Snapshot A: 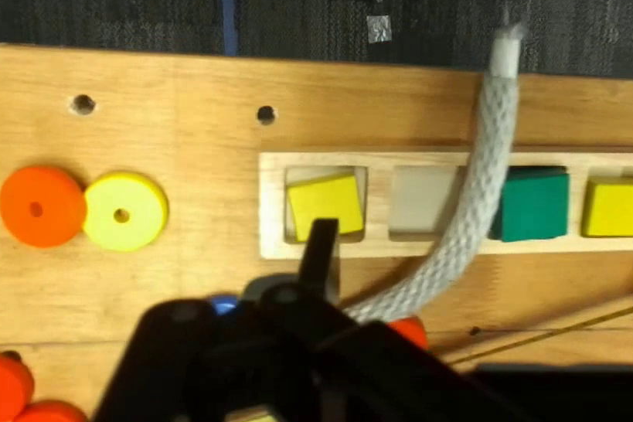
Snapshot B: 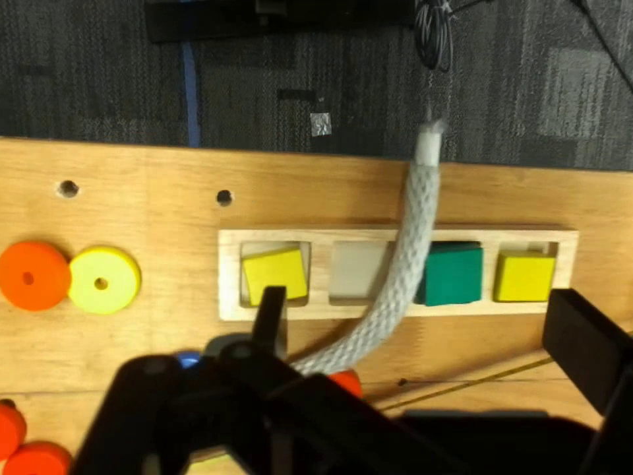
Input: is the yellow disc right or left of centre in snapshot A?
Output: left
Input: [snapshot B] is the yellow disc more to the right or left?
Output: left
